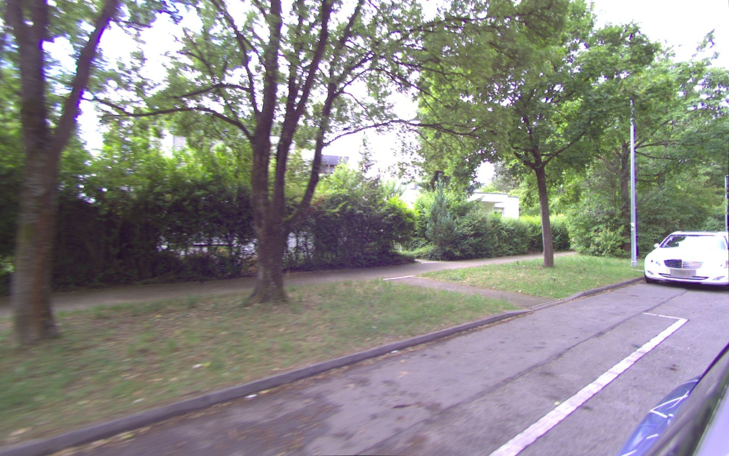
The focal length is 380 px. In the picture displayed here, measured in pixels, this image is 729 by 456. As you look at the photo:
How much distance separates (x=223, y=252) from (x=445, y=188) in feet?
38.2

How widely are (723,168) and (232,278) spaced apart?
144 feet

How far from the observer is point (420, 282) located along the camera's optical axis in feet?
32.4

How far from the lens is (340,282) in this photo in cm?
923

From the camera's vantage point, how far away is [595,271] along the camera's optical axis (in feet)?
36.0

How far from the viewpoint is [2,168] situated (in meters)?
7.27

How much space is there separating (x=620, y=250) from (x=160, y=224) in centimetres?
1799

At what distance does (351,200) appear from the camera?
13631 mm

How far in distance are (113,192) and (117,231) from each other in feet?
2.96

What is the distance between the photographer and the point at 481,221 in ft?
60.1

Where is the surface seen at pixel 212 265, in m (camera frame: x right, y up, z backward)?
(-4.05, -1.09, -10.37)

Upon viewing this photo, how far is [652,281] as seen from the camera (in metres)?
10.8

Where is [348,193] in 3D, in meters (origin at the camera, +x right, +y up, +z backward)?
(-0.38, 0.99, -12.74)

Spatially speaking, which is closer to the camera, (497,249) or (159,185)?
(159,185)

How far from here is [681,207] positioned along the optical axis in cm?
2085

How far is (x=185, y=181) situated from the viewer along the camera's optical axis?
9.62 meters

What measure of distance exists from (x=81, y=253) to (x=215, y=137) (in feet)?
13.8

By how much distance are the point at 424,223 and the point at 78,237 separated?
553 inches

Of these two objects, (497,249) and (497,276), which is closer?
(497,276)

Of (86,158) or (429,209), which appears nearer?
(86,158)

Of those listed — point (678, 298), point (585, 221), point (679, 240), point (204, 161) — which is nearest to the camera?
point (678, 298)

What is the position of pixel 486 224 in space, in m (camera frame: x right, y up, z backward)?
(6.17, -0.04, -18.36)

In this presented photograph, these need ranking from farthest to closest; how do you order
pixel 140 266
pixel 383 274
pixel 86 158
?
pixel 383 274, pixel 140 266, pixel 86 158
